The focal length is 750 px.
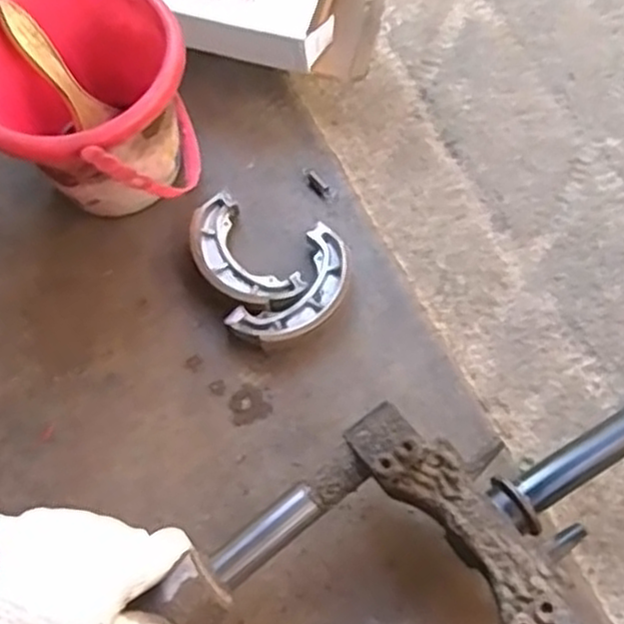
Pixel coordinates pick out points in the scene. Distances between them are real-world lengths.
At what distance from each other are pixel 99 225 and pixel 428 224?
0.864 feet

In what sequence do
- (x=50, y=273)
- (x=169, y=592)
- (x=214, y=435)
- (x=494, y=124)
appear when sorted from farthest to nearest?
(x=494, y=124) > (x=50, y=273) > (x=214, y=435) > (x=169, y=592)

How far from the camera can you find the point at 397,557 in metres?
0.492

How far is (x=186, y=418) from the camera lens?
53.5 cm

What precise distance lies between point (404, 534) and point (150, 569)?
0.166 meters

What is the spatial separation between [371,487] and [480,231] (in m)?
0.227

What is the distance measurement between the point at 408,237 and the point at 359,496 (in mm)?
207

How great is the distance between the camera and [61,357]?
0.557 m

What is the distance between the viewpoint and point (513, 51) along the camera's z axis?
697 millimetres

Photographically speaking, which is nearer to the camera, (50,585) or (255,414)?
(50,585)

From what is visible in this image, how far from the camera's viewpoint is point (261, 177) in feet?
2.017

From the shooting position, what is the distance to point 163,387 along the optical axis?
546mm

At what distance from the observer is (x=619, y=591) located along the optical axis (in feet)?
1.617

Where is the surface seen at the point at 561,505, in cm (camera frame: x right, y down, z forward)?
(16.9, 13.1, 51.4)

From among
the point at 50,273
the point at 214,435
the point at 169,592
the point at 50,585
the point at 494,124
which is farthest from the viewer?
the point at 494,124

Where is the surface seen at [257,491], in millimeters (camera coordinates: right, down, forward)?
(-37, 121, 511)

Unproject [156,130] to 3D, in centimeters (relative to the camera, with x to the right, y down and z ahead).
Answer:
(-10.9, -12.7, 52.3)

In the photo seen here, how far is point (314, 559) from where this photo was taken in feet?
1.623

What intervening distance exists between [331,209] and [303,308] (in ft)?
0.316

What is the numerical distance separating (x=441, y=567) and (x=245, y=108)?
39.9cm

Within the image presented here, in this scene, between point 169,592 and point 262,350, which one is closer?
point 169,592

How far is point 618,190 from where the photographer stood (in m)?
0.639

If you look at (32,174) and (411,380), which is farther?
(32,174)
